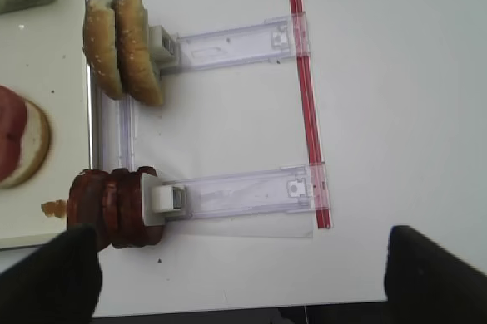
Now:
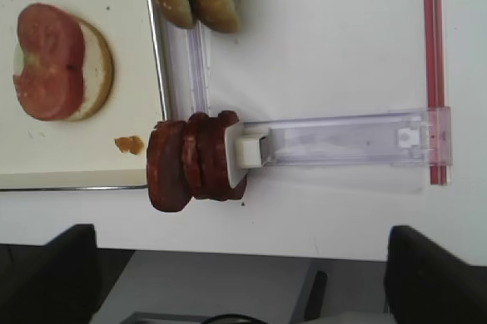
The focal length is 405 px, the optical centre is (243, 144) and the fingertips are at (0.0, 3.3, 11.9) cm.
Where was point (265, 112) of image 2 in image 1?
[182, 173]
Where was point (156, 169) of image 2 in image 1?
[76, 203]
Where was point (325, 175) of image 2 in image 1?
[233, 226]
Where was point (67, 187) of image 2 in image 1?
out of view
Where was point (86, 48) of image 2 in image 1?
[28, 121]
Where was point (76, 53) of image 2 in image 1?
[17, 124]
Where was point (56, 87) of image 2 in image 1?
out of view
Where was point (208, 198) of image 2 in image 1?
[126, 246]
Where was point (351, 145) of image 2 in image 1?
[253, 198]
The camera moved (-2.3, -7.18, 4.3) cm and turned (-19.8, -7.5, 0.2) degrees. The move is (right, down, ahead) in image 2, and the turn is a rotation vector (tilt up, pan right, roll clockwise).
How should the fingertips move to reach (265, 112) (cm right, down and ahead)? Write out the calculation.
Match in image 1: (182, 173)
Lens distortion: small
Corrected for the turn = (182, 173) rotated by (19.8, 7.5, -0.2) degrees = (235, 31)
Parallax in y = 31 - 112 = -81 px
Pixels from centre = 31 - 144 = -113 px
Depth = (focal length · move down - pixels from centre · move ahead) / parallax = (405 · (-7.18) - (-113) · 4.3) / (-81) = (-2907.9 - (-485.9)) / (-81) = -2422 / (-81) = 29.9 cm
Right of the camera = (x - centre x) · depth / focal length = (265 - 243) · 29.9 / 405 = 1.6 cm
Down from the camera = (y - centre y) · depth / focal length = (112 - 144) · 29.9 / 405 = -2.4 cm
Offset = (right, down, depth) - fingertips = (1.6, -2.4, 29.9) - (0.0, 3.3, 11.9) = (1.6, -5.7, 18.0) cm
Between the fingers? no
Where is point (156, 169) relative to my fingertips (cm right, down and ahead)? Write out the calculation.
Match in image 1: (76, 203)
Lens distortion: small
Corrected for the turn = (76, 203) rotated by (19.8, 7.5, -0.2) degrees = (134, 62)
Parallax in y = 62 - 169 = -107 px
Pixels from centre = 62 - 144 = -82 px
Depth = (focal length · move down - pixels from centre · move ahead) / parallax = (405 · (-7.18) - (-82) · 4.3) / (-107) = (-2907.9 - (-352.6)) / (-107) = -2555.3 / (-107) = 23.9 cm
Right of the camera = (x - centre x) · depth / focal length = (156 - 243) · 23.9 / 405 = -5.1 cm
Down from the camera = (y - centre y) · depth / focal length = (169 - 144) · 23.9 / 405 = 1.5 cm
Offset = (right, down, depth) - fingertips = (-5.1, 1.5, 23.9) - (0.0, 3.3, 11.9) = (-5.1, -1.8, 12.0) cm
Between the fingers? no
